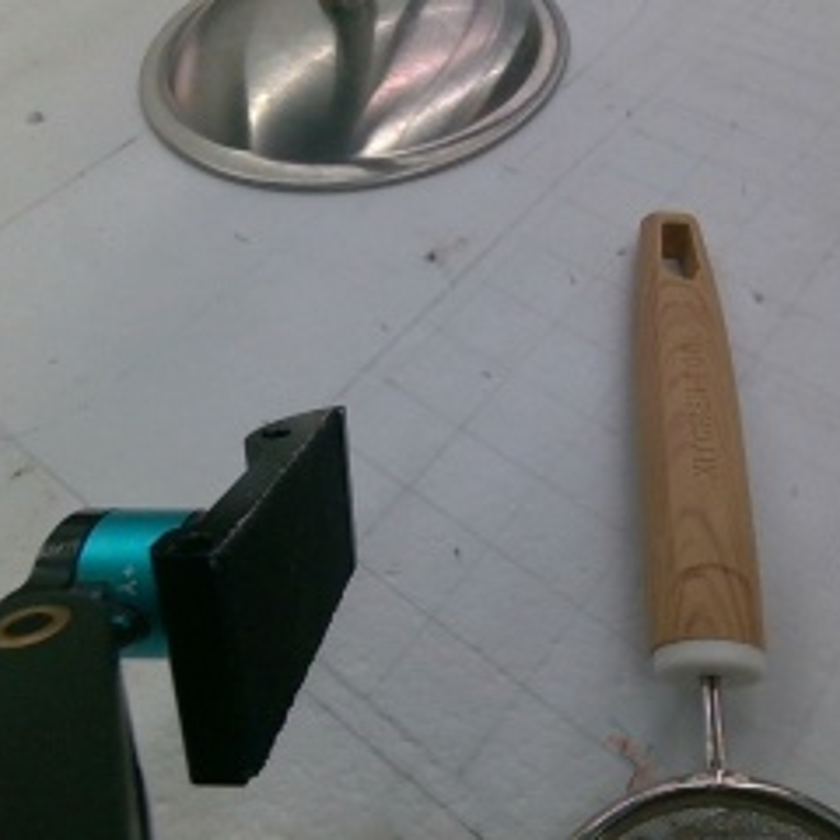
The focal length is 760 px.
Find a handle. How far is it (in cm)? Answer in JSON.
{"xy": [694, 484], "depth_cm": 14.9}
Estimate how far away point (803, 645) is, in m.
0.150
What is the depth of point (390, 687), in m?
0.147
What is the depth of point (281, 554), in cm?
8.0
